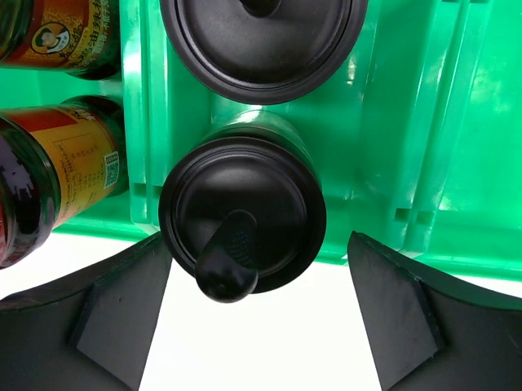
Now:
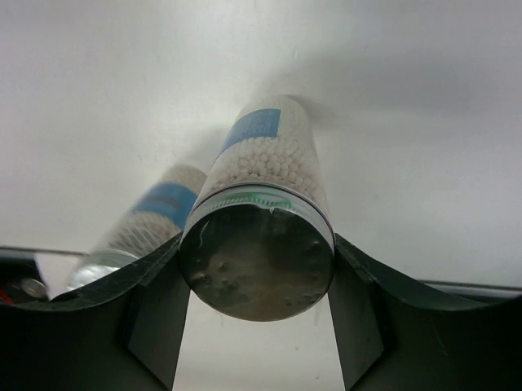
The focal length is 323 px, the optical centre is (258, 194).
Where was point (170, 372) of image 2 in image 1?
on the gripper
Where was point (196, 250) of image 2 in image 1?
moved
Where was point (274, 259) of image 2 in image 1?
moved
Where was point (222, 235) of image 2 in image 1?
moved
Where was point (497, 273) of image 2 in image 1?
out of view
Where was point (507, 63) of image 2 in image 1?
out of view
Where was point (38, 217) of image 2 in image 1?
out of view
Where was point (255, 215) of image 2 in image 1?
moved
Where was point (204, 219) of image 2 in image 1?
moved
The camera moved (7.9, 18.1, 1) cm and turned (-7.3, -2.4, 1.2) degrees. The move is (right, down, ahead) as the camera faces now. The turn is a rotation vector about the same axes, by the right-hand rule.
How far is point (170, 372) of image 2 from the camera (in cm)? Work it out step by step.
Match in image 1: it moves with the camera, so can't triangulate
Depth ≈ 10.9 cm
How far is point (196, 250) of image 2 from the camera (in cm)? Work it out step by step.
Match in image 1: it moved, so can't triangulate
Depth ≈ 11.5 cm
